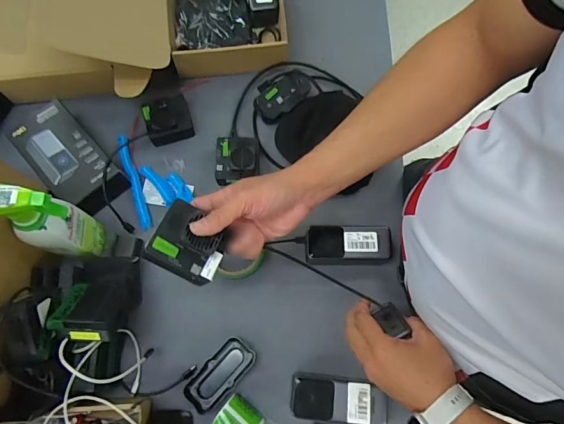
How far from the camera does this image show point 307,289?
61.3 centimetres

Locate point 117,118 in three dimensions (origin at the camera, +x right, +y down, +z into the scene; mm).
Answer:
(-301, -170, 701)

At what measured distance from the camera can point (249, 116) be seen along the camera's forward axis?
684 mm

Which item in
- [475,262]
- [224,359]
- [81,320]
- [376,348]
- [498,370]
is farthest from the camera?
[224,359]

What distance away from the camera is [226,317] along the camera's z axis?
1.931 ft

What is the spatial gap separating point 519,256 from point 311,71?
547 mm

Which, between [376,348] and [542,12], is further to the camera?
[376,348]

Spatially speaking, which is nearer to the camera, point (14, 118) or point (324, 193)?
point (324, 193)

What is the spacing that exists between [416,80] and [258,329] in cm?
40.9

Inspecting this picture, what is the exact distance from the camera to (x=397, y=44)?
5.625ft

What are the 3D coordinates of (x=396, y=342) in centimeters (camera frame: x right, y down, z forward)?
(12.8, 14.6, 43.0)

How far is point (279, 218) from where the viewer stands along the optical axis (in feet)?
1.42

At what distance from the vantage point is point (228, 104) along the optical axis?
2.342 ft

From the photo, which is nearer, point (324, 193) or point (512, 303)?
point (512, 303)

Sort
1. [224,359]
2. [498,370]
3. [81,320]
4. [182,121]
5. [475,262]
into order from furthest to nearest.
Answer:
[182,121] → [224,359] → [81,320] → [498,370] → [475,262]

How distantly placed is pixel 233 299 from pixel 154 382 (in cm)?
16.5

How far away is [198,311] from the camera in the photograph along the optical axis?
0.59 m

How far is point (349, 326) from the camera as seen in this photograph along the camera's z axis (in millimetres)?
485

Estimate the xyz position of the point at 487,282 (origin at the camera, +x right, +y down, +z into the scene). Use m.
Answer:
(0.153, 0.053, 0.287)

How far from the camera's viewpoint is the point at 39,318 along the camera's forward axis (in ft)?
1.57

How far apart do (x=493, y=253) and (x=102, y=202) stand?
1.837 feet

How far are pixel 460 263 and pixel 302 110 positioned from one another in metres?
0.41

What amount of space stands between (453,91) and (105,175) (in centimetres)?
50.3
